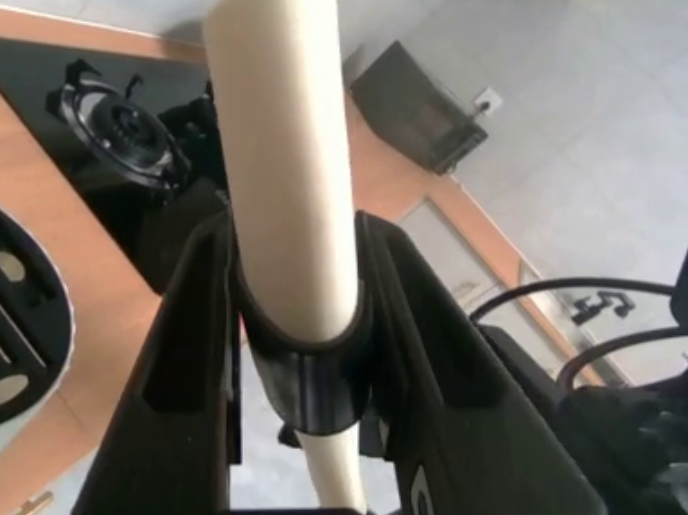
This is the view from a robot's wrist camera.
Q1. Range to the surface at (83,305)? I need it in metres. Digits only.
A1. 0.550

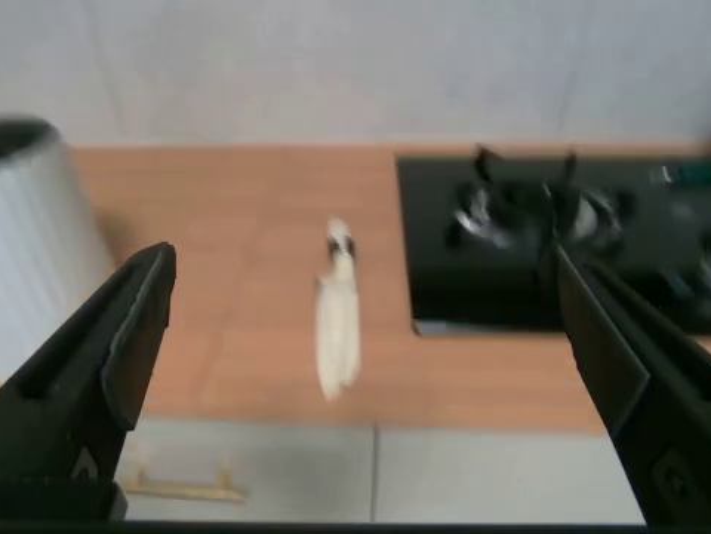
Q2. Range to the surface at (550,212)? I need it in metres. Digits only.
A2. 0.635

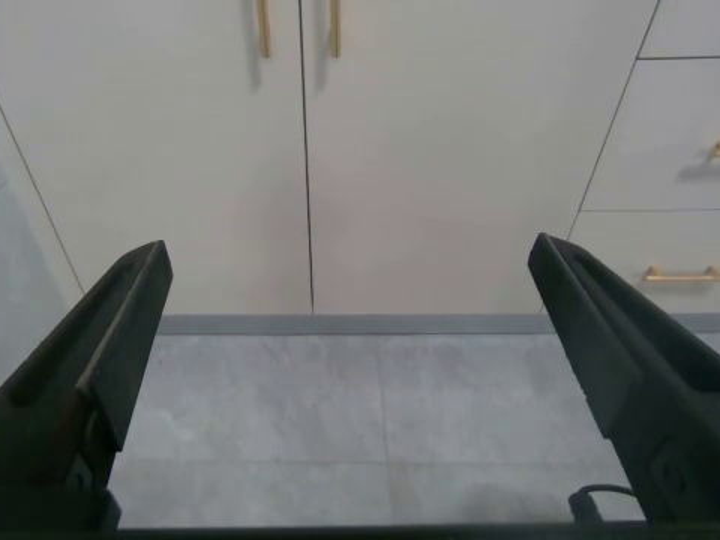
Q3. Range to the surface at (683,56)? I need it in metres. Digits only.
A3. 0.634

